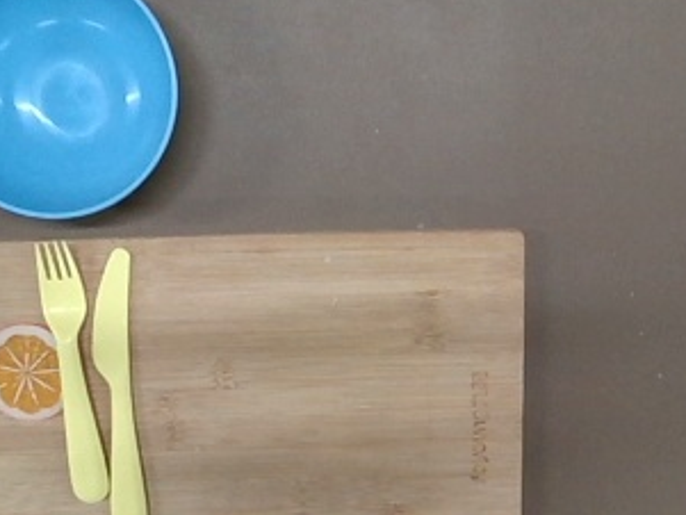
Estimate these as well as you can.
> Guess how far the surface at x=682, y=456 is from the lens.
Roughly 54.3 centimeters
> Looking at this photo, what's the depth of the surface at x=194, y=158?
Roughly 52.3 centimeters
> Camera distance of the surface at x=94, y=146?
Roughly 50.9 centimeters
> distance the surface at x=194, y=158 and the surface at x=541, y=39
Roughly 21.2 centimeters
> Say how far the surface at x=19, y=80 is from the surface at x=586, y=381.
Roughly 37.7 centimeters
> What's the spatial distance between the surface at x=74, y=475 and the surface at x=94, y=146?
Roughly 19.6 centimeters
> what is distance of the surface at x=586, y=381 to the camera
Roughly 53.8 centimeters
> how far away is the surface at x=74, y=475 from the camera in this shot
Roughly 52.6 centimeters
